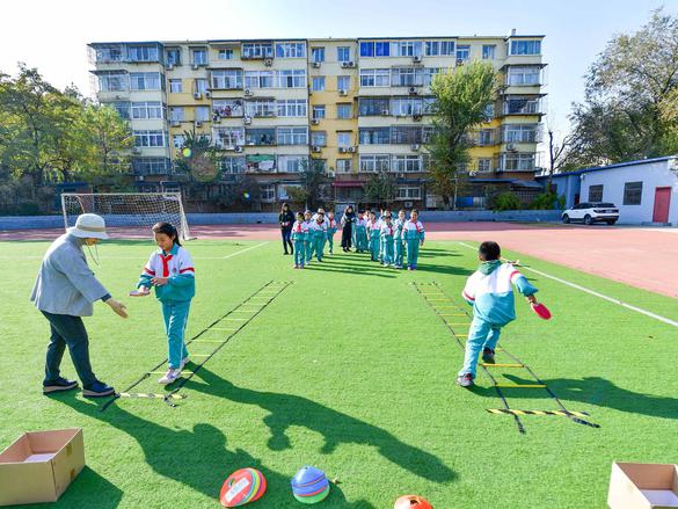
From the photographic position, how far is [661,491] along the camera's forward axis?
2533 mm

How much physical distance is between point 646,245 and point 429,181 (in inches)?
951

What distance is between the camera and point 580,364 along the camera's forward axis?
4897 mm

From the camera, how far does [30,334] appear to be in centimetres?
602

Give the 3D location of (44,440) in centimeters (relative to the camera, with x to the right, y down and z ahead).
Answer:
(-225, 142, 295)

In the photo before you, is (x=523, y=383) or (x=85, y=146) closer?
(x=523, y=383)

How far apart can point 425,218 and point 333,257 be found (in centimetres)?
2224

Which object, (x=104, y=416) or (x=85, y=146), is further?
(x=85, y=146)

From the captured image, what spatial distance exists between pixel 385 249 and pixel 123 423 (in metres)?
9.69

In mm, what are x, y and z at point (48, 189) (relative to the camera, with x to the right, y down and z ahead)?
(-25679, -5732, 34065)

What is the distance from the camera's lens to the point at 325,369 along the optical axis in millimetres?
4729

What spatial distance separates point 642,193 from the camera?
27641 millimetres

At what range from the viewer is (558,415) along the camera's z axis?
3.73 metres

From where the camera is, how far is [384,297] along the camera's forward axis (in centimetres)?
837

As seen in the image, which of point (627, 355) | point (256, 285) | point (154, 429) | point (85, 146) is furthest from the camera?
point (85, 146)

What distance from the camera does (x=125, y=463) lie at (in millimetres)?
3066

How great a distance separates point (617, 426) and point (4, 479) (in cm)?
488

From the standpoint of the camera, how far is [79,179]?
3800cm

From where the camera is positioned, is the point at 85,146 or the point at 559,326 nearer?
the point at 559,326

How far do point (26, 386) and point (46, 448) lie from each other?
5.91 ft

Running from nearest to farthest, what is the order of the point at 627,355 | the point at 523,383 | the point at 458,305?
the point at 523,383
the point at 627,355
the point at 458,305

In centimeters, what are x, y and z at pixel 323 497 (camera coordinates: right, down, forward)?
(-10, 169, 269)

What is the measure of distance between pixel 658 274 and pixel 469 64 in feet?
97.7
